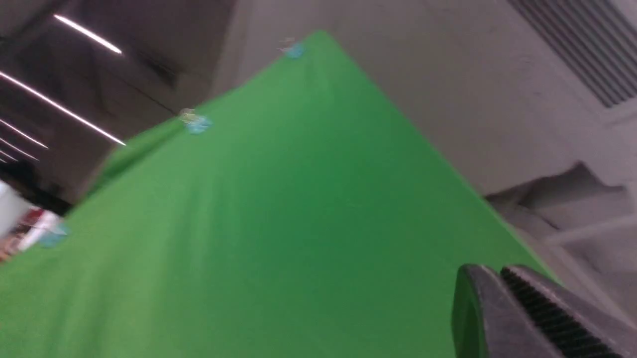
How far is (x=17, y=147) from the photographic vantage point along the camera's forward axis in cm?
388.6

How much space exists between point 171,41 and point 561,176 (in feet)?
6.738

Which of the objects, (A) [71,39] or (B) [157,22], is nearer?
(B) [157,22]

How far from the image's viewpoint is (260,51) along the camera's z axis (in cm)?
207.8

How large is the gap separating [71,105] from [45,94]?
256 mm

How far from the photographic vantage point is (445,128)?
1841 millimetres

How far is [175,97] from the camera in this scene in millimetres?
2877

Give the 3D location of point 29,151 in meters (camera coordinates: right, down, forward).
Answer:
(-2.494, -0.285, 3.873)

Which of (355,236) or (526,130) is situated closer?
(355,236)

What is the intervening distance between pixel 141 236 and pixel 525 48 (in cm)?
128.2

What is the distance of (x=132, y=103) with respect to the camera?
3.191 metres

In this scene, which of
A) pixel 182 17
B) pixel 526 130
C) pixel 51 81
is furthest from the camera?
pixel 51 81

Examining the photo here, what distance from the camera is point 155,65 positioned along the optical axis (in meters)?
2.734

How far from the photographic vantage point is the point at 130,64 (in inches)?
112.33

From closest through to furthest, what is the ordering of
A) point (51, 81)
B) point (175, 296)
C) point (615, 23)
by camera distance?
point (175, 296) → point (615, 23) → point (51, 81)

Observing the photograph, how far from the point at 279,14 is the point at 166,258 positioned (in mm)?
1442

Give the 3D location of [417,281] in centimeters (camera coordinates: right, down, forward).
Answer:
(16.1, 16.1, 74.7)

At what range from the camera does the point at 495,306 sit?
9.5cm

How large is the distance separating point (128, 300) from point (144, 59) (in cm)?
245.3

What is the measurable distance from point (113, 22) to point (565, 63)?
239.0 centimetres

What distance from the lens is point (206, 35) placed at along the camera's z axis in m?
2.321

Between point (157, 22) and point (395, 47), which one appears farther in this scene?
point (157, 22)

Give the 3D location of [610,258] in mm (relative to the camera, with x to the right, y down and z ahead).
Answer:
(1280, 328, 1994)
